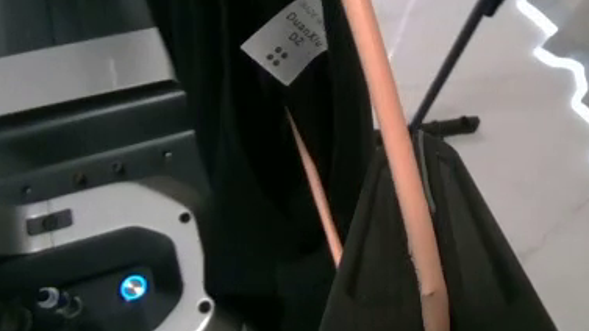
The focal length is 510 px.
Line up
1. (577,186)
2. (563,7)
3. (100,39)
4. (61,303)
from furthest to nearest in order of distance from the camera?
(563,7) > (577,186) > (100,39) > (61,303)

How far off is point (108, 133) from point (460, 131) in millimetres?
1082

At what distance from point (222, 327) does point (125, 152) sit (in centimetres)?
14.8

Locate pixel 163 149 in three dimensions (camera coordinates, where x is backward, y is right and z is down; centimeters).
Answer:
(-38.1, -9.2, -1.2)

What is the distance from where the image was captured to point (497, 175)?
1256 millimetres

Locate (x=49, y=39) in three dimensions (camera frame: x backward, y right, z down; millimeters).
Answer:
(-394, -176, -92)

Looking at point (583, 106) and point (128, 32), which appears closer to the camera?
point (128, 32)

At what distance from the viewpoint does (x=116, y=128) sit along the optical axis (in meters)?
0.378

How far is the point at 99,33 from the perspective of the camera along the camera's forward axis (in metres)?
0.396

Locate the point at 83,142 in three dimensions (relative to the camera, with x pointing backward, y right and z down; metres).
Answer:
(-0.378, -0.146, -0.016)

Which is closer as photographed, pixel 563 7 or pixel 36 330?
pixel 36 330

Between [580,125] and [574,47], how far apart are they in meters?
0.289

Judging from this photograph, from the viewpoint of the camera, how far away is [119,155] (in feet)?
1.245

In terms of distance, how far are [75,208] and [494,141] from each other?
117.8 cm

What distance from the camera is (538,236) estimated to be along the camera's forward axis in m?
1.185

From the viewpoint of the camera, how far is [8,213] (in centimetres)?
34.1

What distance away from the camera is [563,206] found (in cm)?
123.1

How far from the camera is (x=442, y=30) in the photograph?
1466 mm

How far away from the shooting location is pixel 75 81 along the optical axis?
14.84 inches

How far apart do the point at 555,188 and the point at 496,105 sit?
0.283m

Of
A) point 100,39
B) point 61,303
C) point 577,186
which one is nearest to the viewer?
point 61,303

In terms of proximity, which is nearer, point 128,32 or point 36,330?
point 36,330

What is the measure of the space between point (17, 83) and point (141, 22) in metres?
0.094
